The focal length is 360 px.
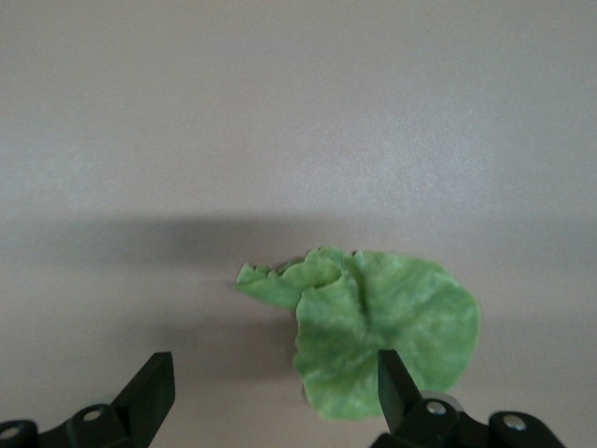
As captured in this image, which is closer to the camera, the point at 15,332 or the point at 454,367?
the point at 454,367

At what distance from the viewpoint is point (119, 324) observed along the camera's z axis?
22.9cm

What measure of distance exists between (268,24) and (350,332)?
0.19m

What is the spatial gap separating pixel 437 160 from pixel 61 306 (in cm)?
25.0

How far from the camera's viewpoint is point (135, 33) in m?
0.22

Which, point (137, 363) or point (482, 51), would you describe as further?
point (137, 363)

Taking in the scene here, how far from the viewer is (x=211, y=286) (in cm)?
22.4

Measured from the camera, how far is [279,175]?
0.22 meters

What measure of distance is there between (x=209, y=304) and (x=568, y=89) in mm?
245

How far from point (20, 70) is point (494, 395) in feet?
1.15

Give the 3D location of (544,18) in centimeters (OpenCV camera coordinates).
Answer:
(13.8, -11.6, 20.2)

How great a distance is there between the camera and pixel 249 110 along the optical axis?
0.22 meters

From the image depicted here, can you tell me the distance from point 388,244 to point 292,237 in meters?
0.06

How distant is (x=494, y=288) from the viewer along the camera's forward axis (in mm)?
213

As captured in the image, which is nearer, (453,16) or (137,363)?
(453,16)

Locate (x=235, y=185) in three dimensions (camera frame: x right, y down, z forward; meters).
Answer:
(-0.038, -0.023, 0.219)

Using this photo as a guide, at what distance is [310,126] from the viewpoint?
21.4 cm

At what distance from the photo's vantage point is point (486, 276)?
213 millimetres

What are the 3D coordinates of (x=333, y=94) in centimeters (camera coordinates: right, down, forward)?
(2.0, -7.6, 21.2)

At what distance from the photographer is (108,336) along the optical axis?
22.9 cm

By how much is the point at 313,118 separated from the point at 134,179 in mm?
115
